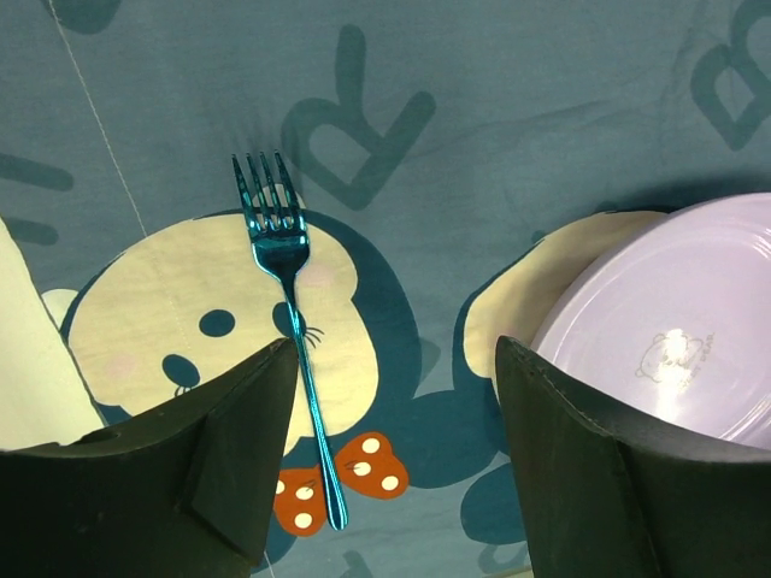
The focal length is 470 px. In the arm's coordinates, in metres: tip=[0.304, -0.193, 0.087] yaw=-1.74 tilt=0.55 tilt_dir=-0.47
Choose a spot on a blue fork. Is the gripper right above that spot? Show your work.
Blue fork: pixel (280, 235)
Where the gripper would land: (369, 281)
Offset right in the picture ≈ -0.037 m
Offset up in the picture ≈ 0.023 m
Picture right, in the arm's axes = (cos(yaw), sin(yaw)) = (cos(-1.74), sin(-1.74)) = (-0.168, -0.986)
Picture up, in the arm's axes = (-sin(yaw), cos(yaw)) = (0.986, -0.168)
Move = offset right · picture right + offset up · picture up = -0.037 · (-0.168, -0.986) + 0.023 · (0.986, -0.168) = (0.029, 0.033) m
Target = tip + move = (0.304, -0.193) + (0.029, 0.033) = (0.333, -0.160) m
Length of the move = √(0.029² + 0.033²) = 0.044 m
Lined up (within 0.02 m)? 0.044 ≥ 0.02, so no
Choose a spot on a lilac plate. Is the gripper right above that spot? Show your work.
Lilac plate: pixel (663, 325)
Where the gripper would land: (369, 281)
Offset right in the picture ≈ 0.155 m
Offset up in the picture ≈ -0.034 m
Picture right, in the arm's axes = (cos(yaw), sin(yaw)) = (cos(-1.74), sin(-1.74)) = (-0.168, -0.986)
Picture up, in the arm's axes = (-sin(yaw), cos(yaw)) = (0.986, -0.168)
Move = offset right · picture right + offset up · picture up = 0.155 · (-0.168, -0.986) + (-0.034) · (0.986, -0.168) = (-0.060, -0.147) m
Target = tip + move = (0.304, -0.193) + (-0.060, -0.147) = (0.244, -0.340) m
Length of the move = √((-0.060)² + (-0.147)²) = 0.159 m
Lined up (within 0.02 m)? 0.159 ≥ 0.02, so no
